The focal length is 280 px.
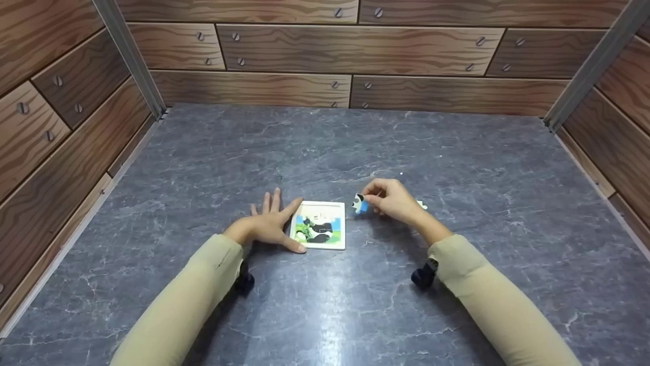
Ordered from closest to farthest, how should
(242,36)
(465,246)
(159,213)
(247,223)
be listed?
(465,246) → (247,223) → (159,213) → (242,36)

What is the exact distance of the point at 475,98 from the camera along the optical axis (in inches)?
31.40

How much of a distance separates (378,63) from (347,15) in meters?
0.150

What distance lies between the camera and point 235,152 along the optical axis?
0.712 meters

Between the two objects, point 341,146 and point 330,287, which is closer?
point 330,287

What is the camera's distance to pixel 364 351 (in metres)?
0.420

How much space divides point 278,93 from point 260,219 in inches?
18.55

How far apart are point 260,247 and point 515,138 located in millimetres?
714

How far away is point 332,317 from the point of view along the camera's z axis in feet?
1.476

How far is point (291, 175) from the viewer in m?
0.657

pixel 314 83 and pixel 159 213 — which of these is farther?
pixel 314 83

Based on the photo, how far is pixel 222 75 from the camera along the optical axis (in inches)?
31.17

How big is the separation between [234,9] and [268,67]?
159 mm

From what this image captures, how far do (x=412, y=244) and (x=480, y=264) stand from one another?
14.9cm

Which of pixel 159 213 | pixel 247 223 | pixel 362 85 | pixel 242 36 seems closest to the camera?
pixel 247 223

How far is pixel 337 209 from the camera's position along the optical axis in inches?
23.01

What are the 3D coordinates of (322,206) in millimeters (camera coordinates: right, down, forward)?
(16, 62, 593)

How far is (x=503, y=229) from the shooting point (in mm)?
557

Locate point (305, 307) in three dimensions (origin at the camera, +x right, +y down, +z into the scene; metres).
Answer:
(-0.015, 0.218, 0.461)

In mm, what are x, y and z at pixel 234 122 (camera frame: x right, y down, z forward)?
(-230, -157, 795)

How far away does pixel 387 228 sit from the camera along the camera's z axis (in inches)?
21.94

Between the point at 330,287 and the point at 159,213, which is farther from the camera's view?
the point at 159,213

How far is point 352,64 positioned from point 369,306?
595 millimetres
